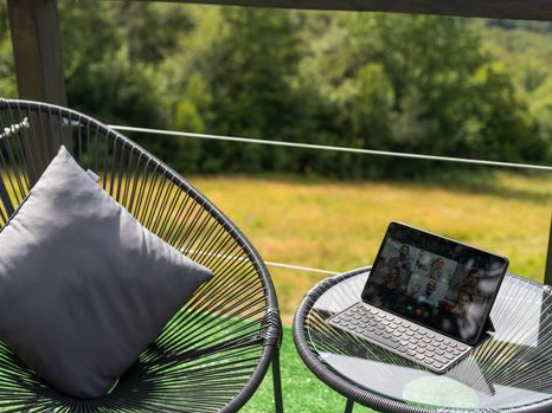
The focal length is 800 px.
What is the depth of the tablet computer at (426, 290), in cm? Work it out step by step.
Edges: (375, 259), (494, 303)
Physical size ≈ 23.4 cm
Apparent size = sqrt((494 - 375)^2 + (303 - 259)^2) = 127 px
Distance from the camera = focal length * physical size / apparent size = 800 * 23.4 / 127 = 147.4 cm
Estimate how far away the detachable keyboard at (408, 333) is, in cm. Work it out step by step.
Edges: (339, 311), (458, 362)
Physical size ≈ 23.4 cm
Apparent size = sqrt((458 - 339)^2 + (362 - 311)^2) = 129 px
Distance from the camera = focal length * physical size / apparent size = 800 * 23.4 / 129 = 145.1 cm
